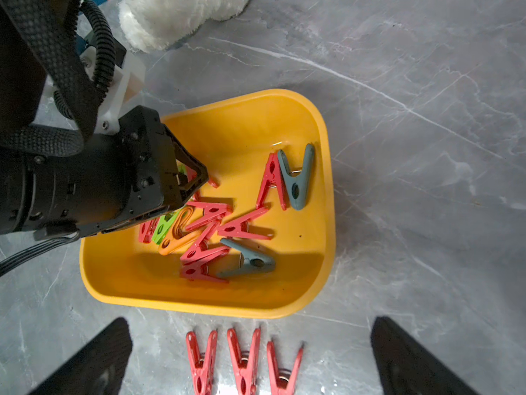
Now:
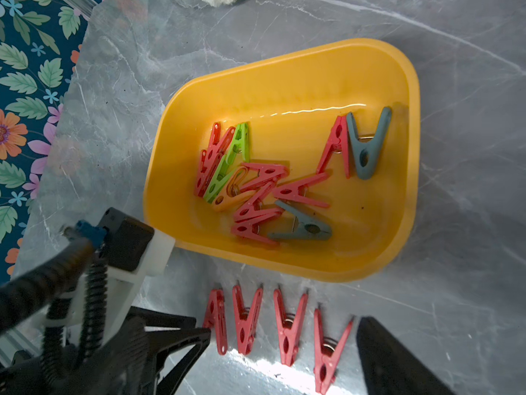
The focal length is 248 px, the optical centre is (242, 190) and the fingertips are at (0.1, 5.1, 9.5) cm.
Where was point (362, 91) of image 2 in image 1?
[287, 131]
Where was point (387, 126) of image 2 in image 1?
[311, 160]
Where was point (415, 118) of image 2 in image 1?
[326, 155]
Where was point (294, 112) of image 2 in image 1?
[233, 150]
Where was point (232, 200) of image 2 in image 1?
[179, 242]
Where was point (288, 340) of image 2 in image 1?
[245, 380]
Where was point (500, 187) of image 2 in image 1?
[404, 206]
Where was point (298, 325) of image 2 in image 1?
[253, 362]
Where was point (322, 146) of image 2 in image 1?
[259, 182]
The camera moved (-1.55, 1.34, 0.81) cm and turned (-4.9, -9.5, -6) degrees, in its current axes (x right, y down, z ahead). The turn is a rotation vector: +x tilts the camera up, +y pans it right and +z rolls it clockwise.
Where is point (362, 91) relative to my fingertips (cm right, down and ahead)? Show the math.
Same point in image 1: (287, 131)
Lens distortion: small
With the camera's turn undone = (287, 131) rotated by (4.9, 9.5, 6) degrees = (341, 112)
Disparity in x = 341 - 362 = -21 px
Pixels from centre = 341 - 242 = 99 px
Depth = (focal length * move right - pixels from centre * move ahead) / disparity = (248 * (-1.55) - 99 * 0.81) / (-21) = (-384.4 - 80.19) / (-21) = -464.59 / (-21) = 22.1 cm
Right of the camera ~ 10.6 cm
Down from the camera ~ -8.2 cm
Offset = (right, down, depth) - fingertips = (10.6, -8.2, 22.1) - (0.1, 5.1, 9.5) = (10.5, -13.3, 12.6) cm
If I closed now, would that point be between the fingertips? no
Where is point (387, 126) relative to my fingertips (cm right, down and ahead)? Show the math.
Same point in image 1: (311, 160)
Lens distortion: small
With the camera's turn undone = (311, 160) rotated by (4.9, 9.5, 6) degrees = (363, 146)
Disparity in x = 363 - 387 = -24 px
Pixels from centre = 363 - 242 = 121 px
Depth = (focal length * move right - pixels from centre * move ahead) / disparity = (248 * (-1.55) - 121 * 0.81) / (-24) = (-384.4 - 98.01) / (-24) = -482.41 / (-24) = 20.1 cm
Right of the camera ~ 11.7 cm
Down from the camera ~ -4.9 cm
Offset = (right, down, depth) - fingertips = (11.7, -4.9, 20.1) - (0.1, 5.1, 9.5) = (11.6, -10.0, 10.6) cm
If I closed now, would that point be between the fingertips? no
